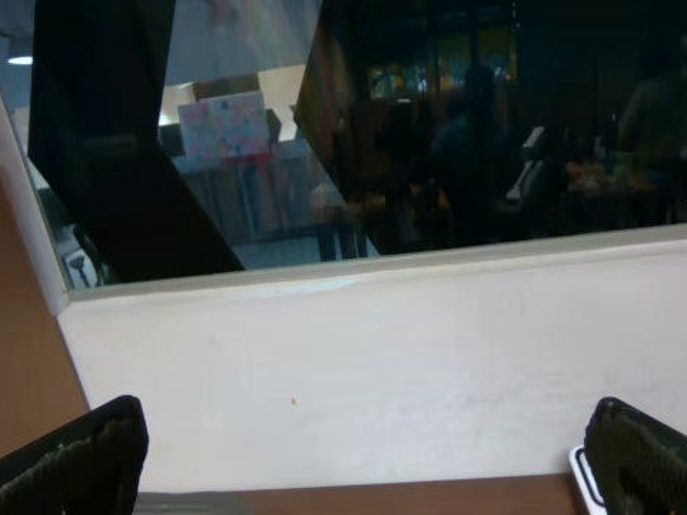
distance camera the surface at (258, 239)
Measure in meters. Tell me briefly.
Relative to the camera, the surface at (258, 239) sits at a depth of 0.710 m.

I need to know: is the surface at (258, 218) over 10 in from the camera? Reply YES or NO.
YES.

